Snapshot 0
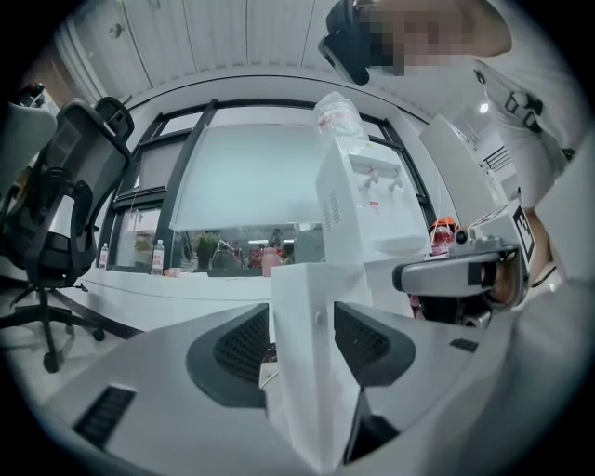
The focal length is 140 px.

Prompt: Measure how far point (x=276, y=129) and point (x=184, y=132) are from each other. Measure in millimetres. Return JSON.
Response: {"value_mm": 1057}

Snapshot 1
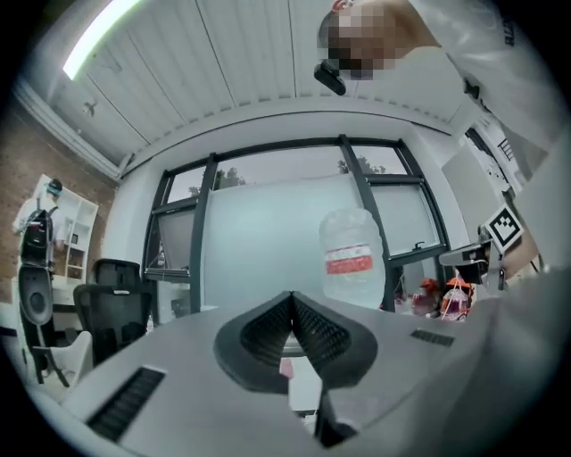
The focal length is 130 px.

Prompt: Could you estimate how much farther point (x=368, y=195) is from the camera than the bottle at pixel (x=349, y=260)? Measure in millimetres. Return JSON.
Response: {"value_mm": 698}

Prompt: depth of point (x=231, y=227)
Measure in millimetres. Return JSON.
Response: {"value_mm": 1283}

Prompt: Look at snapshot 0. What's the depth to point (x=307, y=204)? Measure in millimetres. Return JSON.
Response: {"value_mm": 1124}

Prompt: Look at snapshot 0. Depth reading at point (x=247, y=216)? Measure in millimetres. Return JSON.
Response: {"value_mm": 1028}

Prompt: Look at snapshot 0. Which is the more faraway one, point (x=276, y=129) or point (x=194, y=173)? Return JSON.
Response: {"value": "point (x=276, y=129)"}

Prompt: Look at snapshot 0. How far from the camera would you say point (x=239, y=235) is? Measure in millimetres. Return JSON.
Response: {"value_mm": 998}

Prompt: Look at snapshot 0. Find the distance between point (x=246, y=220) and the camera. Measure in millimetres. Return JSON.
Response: {"value_mm": 1020}

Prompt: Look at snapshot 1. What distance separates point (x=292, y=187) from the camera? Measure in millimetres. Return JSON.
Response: {"value_mm": 1353}

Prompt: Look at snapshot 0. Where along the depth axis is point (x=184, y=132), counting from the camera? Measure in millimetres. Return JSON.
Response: {"value_mm": 1087}

